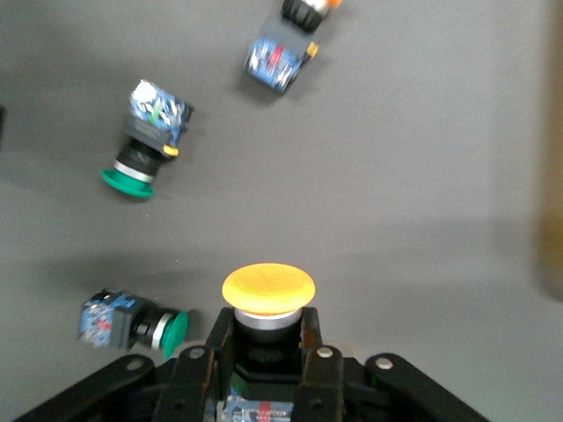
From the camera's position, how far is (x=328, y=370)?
4.20 inches

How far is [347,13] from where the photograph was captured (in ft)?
0.82

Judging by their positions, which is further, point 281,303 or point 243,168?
point 243,168

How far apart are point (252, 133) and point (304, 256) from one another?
11.0cm

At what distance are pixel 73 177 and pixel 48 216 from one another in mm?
41

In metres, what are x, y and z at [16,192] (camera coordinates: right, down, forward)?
(-0.217, -0.016, 0.273)

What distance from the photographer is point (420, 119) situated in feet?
0.87

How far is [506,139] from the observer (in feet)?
0.89

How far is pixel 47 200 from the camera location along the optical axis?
274 mm

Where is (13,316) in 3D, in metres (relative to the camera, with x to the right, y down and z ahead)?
(-0.236, 0.091, 0.294)

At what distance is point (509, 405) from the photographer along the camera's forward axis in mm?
321

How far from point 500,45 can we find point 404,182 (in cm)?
12.4

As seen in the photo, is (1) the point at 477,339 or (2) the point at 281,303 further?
(1) the point at 477,339

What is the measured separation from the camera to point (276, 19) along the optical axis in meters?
0.22

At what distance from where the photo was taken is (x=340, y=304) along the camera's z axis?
0.30 meters

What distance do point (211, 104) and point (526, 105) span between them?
0.25m

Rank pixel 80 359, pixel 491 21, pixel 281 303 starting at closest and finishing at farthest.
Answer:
pixel 281 303, pixel 491 21, pixel 80 359

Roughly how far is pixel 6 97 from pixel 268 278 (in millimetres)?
261

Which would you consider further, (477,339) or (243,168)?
(477,339)

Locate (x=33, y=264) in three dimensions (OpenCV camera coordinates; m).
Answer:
(-0.212, 0.044, 0.285)

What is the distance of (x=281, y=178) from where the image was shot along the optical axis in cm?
27.4

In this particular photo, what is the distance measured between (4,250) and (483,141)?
403mm

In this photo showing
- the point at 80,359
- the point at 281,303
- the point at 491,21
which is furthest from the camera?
the point at 80,359
